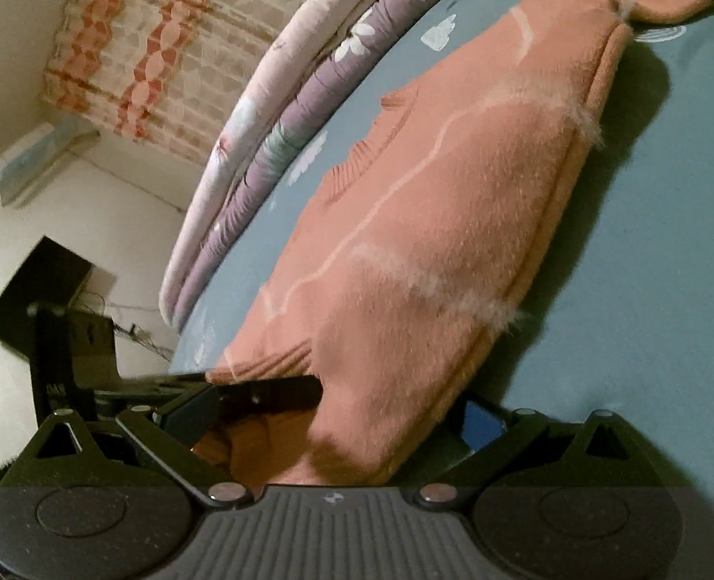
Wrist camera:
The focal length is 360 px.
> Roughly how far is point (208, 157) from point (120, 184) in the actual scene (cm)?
The distance is about 75.5 centimetres.
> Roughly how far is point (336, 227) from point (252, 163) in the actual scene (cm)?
The distance is about 66.8 centimetres.
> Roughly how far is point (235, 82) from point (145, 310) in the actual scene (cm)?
The distance is about 162.3 centimetres.
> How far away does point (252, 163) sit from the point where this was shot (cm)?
Around 89.5 centimetres.
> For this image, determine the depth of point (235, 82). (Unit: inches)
It's 79.8 inches away.
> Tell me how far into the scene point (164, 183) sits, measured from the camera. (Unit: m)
Looks like 2.546 metres.
